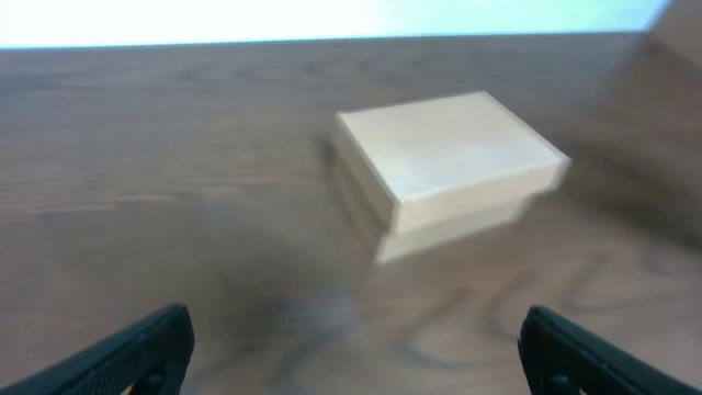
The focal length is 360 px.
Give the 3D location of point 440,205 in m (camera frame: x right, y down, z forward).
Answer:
(0.076, 0.006, 0.315)

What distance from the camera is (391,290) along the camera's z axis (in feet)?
1.19

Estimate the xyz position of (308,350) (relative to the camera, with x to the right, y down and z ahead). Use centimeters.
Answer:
(-4.0, 13.6, 31.7)

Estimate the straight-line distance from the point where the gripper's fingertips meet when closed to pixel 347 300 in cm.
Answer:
26.4

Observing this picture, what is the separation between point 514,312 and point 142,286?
0.37m

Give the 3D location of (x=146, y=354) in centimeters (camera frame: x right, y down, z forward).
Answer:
(-4.5, 3.4, 7.6)

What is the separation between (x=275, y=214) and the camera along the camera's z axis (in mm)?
405

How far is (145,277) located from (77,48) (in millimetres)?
457

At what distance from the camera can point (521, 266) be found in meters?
0.40

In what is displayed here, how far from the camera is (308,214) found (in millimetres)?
410

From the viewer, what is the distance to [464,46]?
0.72m

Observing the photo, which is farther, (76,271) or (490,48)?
(490,48)

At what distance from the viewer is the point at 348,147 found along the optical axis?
1.174 feet

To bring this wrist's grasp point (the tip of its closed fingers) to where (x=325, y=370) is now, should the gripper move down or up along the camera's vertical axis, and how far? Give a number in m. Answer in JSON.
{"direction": "down", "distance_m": 0.115}

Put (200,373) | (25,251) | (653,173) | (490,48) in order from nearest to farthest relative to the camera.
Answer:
1. (200,373)
2. (25,251)
3. (653,173)
4. (490,48)

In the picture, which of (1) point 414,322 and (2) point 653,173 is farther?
(2) point 653,173

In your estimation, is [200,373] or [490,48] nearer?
[200,373]

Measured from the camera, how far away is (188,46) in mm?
603

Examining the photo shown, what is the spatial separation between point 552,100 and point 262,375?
63.1 centimetres

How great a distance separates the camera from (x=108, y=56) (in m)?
0.56

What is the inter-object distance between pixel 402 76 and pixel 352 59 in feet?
0.31

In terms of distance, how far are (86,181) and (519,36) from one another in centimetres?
83.9

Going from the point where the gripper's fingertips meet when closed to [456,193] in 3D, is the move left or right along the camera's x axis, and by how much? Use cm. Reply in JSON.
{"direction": "right", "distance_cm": 9.2}

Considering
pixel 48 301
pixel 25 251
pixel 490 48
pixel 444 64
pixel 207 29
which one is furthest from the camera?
pixel 490 48

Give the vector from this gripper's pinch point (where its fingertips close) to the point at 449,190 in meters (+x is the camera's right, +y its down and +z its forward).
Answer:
(0.083, -0.041, 0.212)

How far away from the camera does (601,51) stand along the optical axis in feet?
2.57

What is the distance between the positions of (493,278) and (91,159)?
48.6cm
